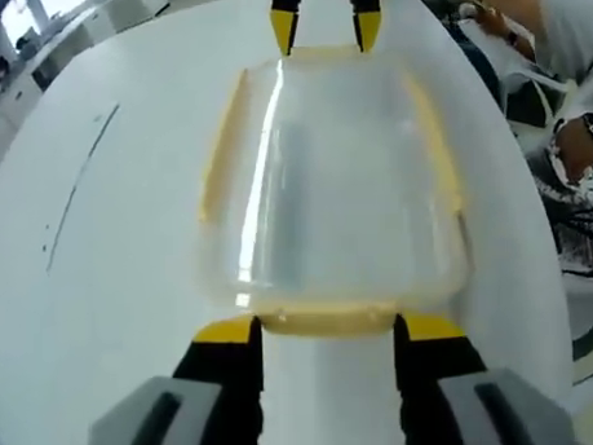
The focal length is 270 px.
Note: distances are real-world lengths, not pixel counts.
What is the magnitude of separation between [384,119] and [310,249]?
15.1 centimetres

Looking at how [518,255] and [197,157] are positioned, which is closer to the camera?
[518,255]

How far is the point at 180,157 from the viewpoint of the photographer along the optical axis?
0.902 ft

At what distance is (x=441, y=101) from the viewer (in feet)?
0.850

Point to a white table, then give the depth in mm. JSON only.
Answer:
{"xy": [98, 256], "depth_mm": 236}

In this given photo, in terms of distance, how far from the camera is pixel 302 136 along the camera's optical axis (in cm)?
24.4

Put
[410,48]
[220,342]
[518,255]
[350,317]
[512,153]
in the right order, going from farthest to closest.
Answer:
1. [410,48]
2. [512,153]
3. [518,255]
4. [350,317]
5. [220,342]

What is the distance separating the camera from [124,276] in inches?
8.75

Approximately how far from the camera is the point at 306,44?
1.132 ft

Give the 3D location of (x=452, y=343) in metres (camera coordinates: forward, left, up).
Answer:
(0.076, -0.052, -0.044)

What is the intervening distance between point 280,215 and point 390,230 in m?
0.086

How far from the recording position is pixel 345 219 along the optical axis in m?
0.207

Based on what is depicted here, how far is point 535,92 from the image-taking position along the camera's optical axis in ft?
1.903

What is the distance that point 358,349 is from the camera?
0.172 m

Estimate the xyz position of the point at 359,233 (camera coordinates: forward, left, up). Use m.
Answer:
(0.202, -0.047, -0.009)

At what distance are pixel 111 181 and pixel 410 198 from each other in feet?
1.092

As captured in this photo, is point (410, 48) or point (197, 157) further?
point (410, 48)

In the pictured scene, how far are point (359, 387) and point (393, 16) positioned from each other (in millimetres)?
552
